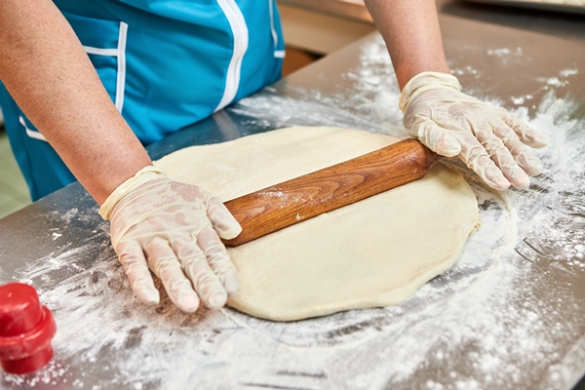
What's the physical length of the glove cuff at [128, 188]?
a. 0.05m b. 0.08m
Answer: b
How broad is the latex glove at [470, 131]?
a. 0.02m b. 0.04m c. 0.08m
Answer: c
Could you estimate how far the wooden rolling pin at [329, 188] is from the camera?
a. 1.08m b. 1.85m c. 5.43m d. 3.17m
Answer: a
How far should the jaws open to grab the wooden rolling pin at [329, 188]?
a. 0.24m b. 0.14m c. 0.08m d. 0.05m
Answer: d
distance the glove cuff at [128, 188] and the wooden rolling pin at [329, 188]
a. 0.13m b. 0.24m
Answer: b
